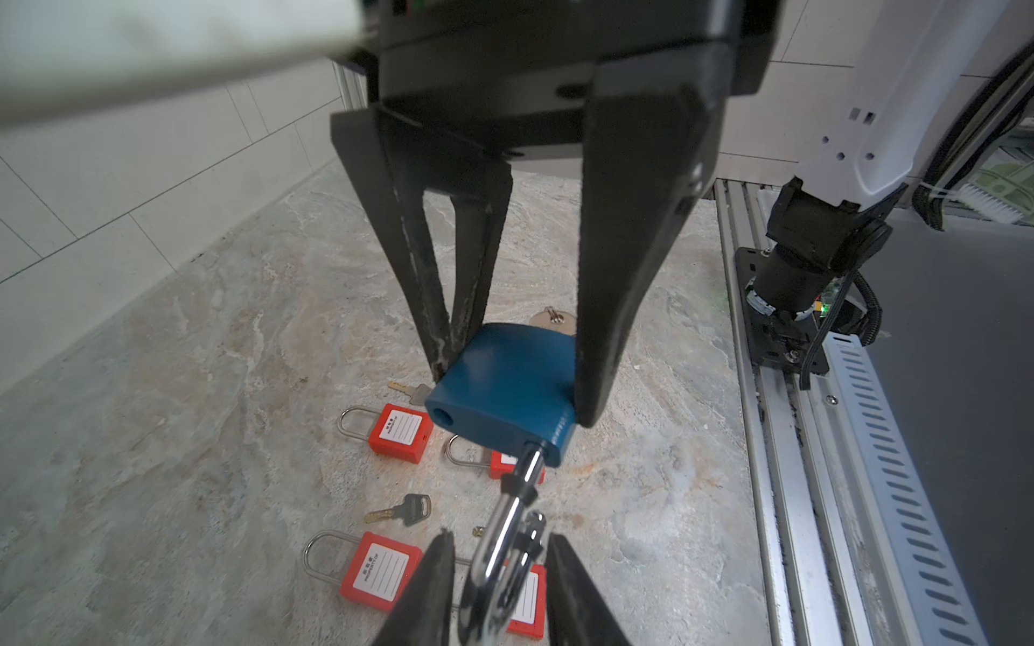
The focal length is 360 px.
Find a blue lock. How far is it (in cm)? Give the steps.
Position in the image: (501, 398)
Edge pixels: (449, 368), (574, 405)
Span in pixels = √((574 − 449)² + (405 − 368)²) = 130 px
Real span ≈ 3.9 cm
Distance = focal length × real span / span in pixels = 360 × 3.9 / 130 = 10.8 cm
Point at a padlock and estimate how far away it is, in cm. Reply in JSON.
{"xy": [400, 432], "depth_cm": 32.1}
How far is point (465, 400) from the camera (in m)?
0.103
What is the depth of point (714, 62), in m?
0.053
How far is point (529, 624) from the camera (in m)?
0.232
